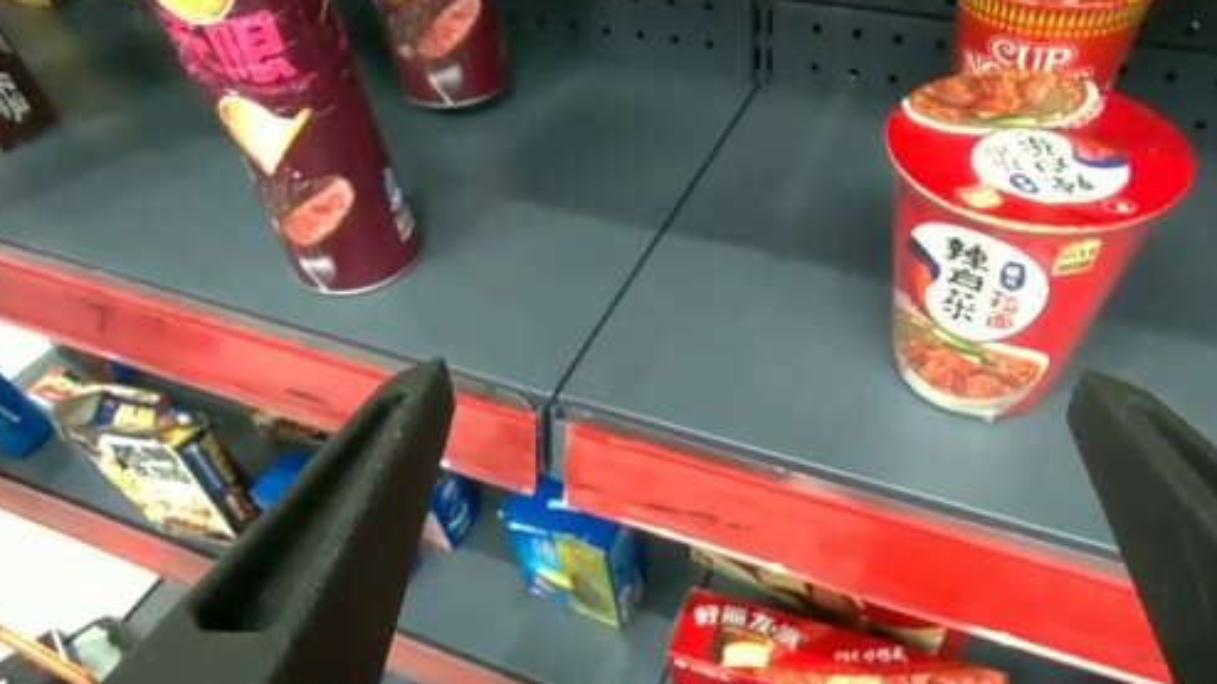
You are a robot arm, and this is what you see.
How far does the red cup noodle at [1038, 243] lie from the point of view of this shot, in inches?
10 in.
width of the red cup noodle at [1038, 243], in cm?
9 cm.
